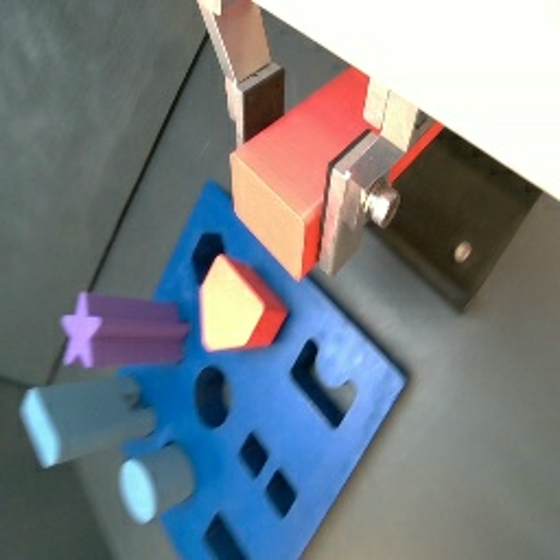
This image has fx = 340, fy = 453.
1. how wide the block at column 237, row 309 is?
approximately 6 centimetres
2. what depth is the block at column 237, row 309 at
approximately 25 centimetres
